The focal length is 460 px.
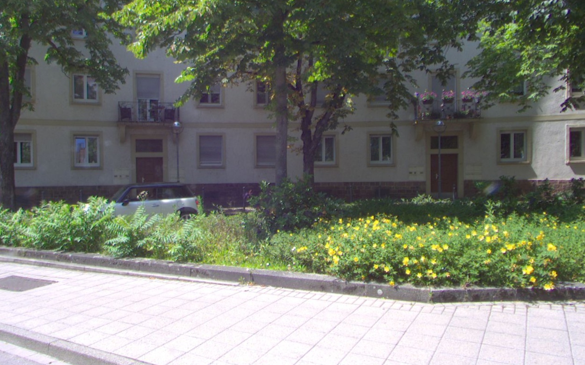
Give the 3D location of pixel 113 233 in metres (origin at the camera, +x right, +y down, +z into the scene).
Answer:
(-2.98, 0.83, 7.38)

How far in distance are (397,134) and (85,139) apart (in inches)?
584

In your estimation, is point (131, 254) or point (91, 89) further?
point (91, 89)

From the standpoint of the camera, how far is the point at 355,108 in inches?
978

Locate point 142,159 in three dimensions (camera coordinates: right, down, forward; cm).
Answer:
(-764, -113, 2278)

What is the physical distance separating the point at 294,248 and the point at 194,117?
1837cm

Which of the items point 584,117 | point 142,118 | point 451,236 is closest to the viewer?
point 451,236

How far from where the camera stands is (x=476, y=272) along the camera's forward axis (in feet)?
17.0

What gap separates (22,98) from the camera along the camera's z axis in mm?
17033

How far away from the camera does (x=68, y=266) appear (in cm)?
734

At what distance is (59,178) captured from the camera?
68.7 feet

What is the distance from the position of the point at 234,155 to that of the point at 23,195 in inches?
408

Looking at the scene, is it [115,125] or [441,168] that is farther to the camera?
[441,168]

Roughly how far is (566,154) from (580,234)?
20.5m

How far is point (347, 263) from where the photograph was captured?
5467 mm

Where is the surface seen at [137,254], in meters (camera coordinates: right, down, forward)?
(-2.56, 1.14, 7.33)

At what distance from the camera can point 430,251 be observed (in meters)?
5.40

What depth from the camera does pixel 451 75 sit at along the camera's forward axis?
965cm

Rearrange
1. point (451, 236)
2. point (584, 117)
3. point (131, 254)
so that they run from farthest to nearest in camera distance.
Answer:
1. point (584, 117)
2. point (131, 254)
3. point (451, 236)

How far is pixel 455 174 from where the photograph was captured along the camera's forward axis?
24932 millimetres

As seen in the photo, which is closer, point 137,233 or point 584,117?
point 137,233

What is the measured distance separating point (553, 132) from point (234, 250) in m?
21.4

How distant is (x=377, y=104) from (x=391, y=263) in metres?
20.5
